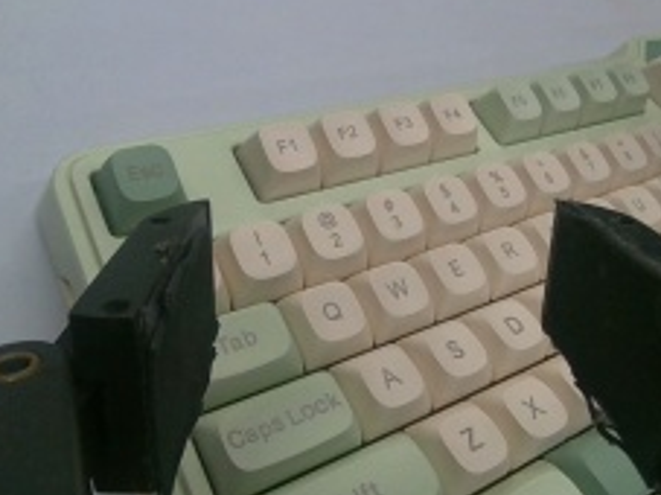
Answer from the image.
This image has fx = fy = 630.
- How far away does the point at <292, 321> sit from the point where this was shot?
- 140 millimetres
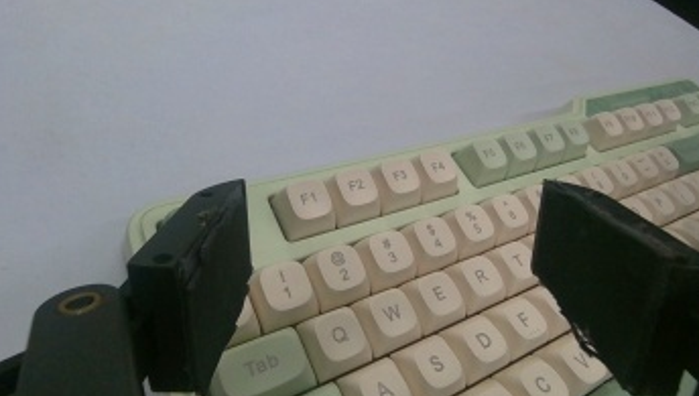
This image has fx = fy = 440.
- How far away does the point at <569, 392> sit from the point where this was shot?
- 134 millimetres
